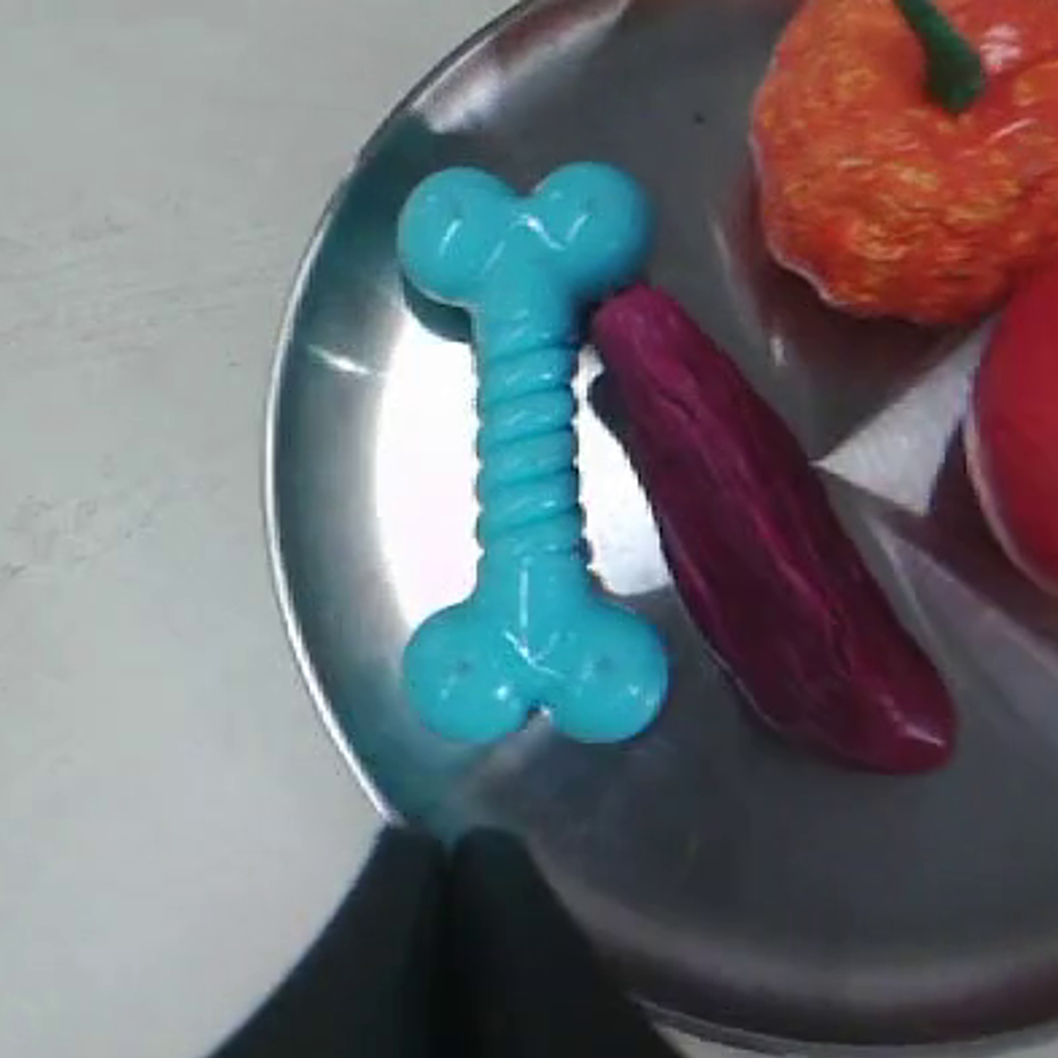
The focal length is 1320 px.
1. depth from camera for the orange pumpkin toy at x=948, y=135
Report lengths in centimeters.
27.4cm.
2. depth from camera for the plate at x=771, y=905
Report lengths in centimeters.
30.0cm.
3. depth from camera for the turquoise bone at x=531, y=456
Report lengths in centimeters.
29.7cm.
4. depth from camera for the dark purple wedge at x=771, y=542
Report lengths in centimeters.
28.1cm.
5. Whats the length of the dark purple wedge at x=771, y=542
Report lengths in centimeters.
11.9cm.
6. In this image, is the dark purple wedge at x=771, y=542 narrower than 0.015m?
No.
